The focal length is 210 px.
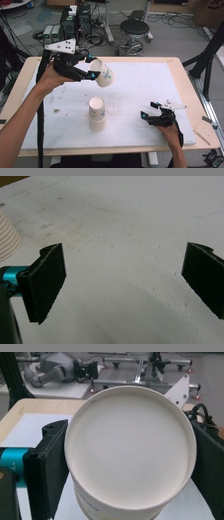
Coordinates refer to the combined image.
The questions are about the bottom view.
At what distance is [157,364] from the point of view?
2.012m

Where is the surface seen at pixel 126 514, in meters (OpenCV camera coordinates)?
(0.005, 0.028, 0.076)

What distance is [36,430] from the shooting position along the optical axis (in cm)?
57.6

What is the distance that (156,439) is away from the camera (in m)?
0.085

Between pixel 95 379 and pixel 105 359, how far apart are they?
1.891 feet

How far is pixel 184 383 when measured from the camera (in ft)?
1.258

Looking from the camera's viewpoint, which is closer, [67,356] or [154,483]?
[154,483]

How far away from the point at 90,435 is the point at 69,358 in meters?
2.056

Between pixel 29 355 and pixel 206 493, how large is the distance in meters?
2.903

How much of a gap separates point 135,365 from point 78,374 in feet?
2.459

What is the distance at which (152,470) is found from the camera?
0.265 ft

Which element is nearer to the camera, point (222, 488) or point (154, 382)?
point (222, 488)

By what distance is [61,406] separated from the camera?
68.2 centimetres

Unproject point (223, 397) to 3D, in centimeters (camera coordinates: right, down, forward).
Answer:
(96.1, -32.9, 185.4)

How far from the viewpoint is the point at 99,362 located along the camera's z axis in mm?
2515

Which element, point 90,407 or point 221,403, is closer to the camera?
point 90,407

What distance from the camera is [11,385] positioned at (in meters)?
1.335

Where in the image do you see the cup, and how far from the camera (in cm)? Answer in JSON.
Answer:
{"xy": [129, 457], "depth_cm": 8.3}
